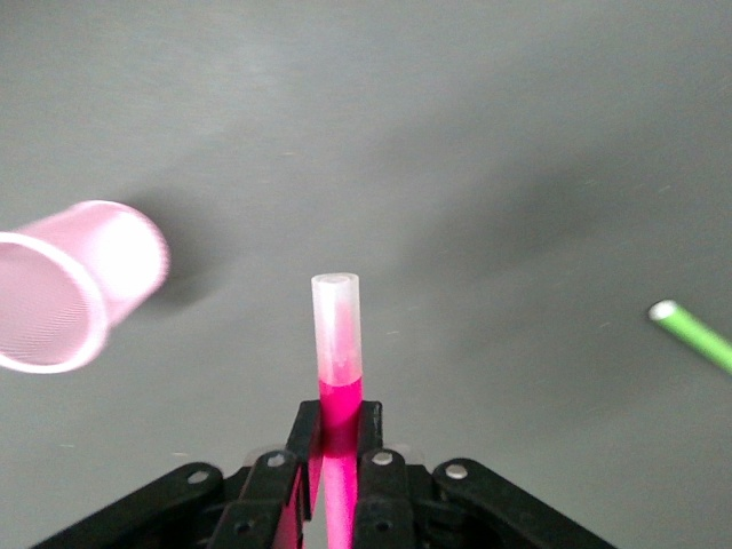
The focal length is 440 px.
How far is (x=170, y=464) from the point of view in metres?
0.425

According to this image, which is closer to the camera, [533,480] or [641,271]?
[641,271]

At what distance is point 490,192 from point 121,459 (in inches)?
16.36

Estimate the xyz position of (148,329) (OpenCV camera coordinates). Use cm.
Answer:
(-18.5, 4.2, 36.9)

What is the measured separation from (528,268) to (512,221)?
4.1 cm

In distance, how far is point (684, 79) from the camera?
0.967 ft

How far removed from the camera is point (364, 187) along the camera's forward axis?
12.70 inches

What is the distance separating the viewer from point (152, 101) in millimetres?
300

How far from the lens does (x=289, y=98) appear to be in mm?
300

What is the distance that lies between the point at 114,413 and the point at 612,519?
0.502 metres

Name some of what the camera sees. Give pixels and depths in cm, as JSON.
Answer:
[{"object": "pink marker", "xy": [339, 343], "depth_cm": 14.9}]

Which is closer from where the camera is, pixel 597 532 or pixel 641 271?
pixel 641 271

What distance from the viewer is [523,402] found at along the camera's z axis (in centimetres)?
39.6

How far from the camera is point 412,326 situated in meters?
0.367

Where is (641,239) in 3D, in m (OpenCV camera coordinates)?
(0.208, -0.030, 0.337)

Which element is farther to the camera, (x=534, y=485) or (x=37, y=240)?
(x=534, y=485)

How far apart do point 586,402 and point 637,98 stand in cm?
25.3

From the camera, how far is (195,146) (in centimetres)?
31.2
